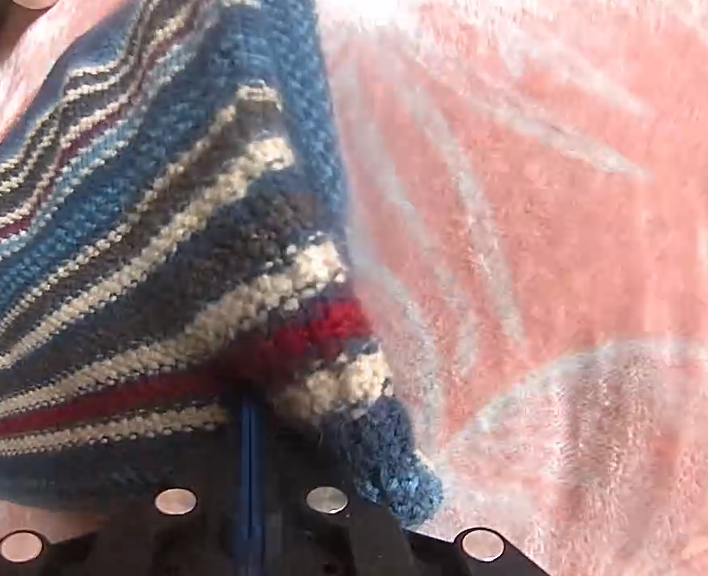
camera depth of the point at (451, 21) (centimeters) = 12.9
nearer to lens (the point at (603, 216) / the point at (133, 52)) = point at (603, 216)
the point at (82, 138) distance from lens (centimeters) = 20.2
the point at (440, 338) depth value (centimeters) = 11.5
Euclidean distance the point at (440, 338) to the point at (603, 216) (centimeters) = 4.7
the point at (451, 21) → the point at (613, 563) length (centimeters) = 14.2
farther-by the point at (420, 255) vs the point at (613, 563) (centimeters) = 4.1
